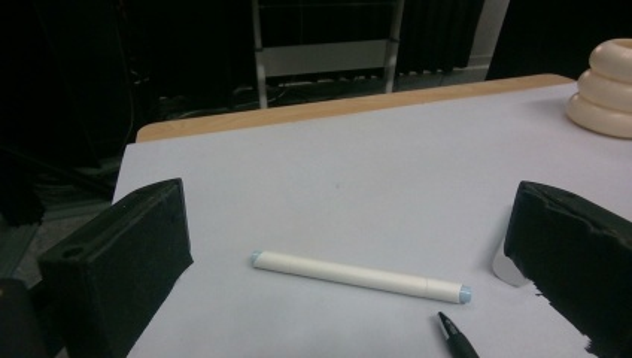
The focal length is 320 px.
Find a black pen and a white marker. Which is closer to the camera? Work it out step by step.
Black pen: pixel (455, 345), depth ≈ 18.0 cm
White marker: pixel (409, 285), depth ≈ 21.1 cm
Comparison: 18.0 < 21.1
Closer: black pen
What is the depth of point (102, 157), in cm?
131.0
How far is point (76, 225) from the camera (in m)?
1.129
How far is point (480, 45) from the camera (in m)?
2.535
